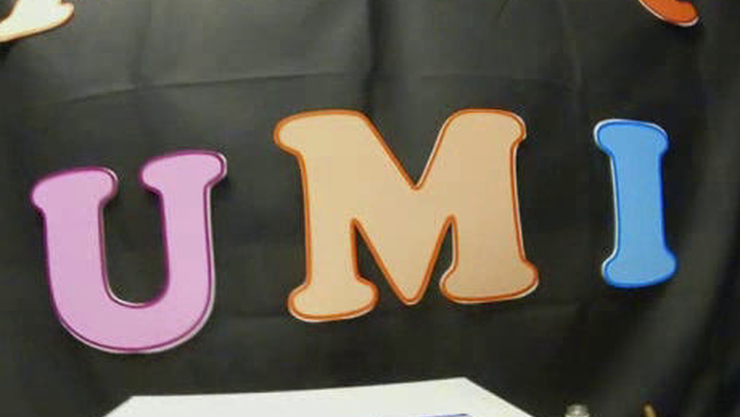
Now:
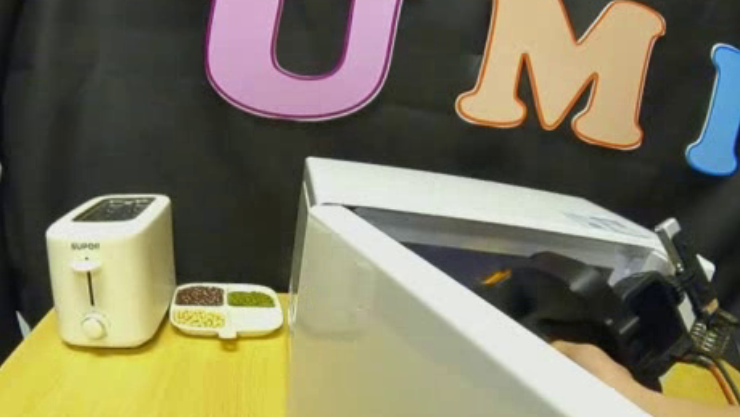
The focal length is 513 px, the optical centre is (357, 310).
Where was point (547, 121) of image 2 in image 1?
[407, 294]
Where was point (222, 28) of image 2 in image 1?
[58, 262]
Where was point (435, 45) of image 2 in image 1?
[257, 237]
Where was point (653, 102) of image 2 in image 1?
[540, 224]
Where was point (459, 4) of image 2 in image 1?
[270, 181]
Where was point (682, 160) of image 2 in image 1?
[601, 282]
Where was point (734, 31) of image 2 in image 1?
[615, 98]
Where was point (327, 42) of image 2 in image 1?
[151, 260]
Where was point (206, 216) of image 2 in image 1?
out of view
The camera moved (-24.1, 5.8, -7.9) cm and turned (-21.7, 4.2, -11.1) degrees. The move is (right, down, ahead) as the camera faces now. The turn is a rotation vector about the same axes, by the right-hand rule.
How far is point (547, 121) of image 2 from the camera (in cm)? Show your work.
Match in image 1: (407, 294)
Lens distortion: too large to triangulate
Depth: about 70.5 cm
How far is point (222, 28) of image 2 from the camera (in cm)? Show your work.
Match in image 1: (58, 262)
Lens distortion: too large to triangulate
Depth: about 60.4 cm
